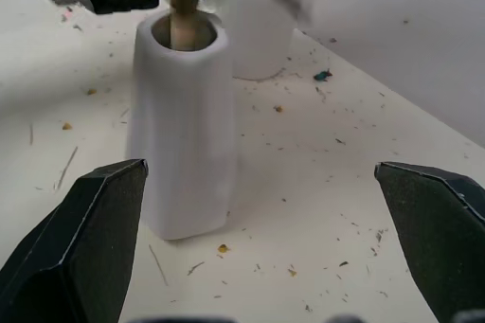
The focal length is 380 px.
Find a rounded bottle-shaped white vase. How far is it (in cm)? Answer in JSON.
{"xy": [183, 115], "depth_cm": 17.5}
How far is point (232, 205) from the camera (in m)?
0.279
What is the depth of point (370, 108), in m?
0.369
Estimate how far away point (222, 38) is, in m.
0.167
